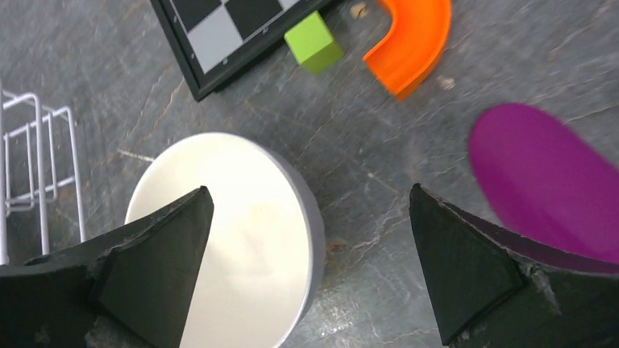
Prompt: depth of the purple scoop at pixel x=562, y=198
Response: About 15.3 cm.

Prompt: The white bowl at pixel x=261, y=269: left or right of the hand?
Response: Left.

Prompt: How far into the scene is the white bowl at pixel x=261, y=269, counting from the camera?
Response: About 22.5 cm.

Prompt: What's the horizontal offset of the purple scoop at pixel x=562, y=198 from the tool tip in this view?
Response: Right: 11.2 cm.

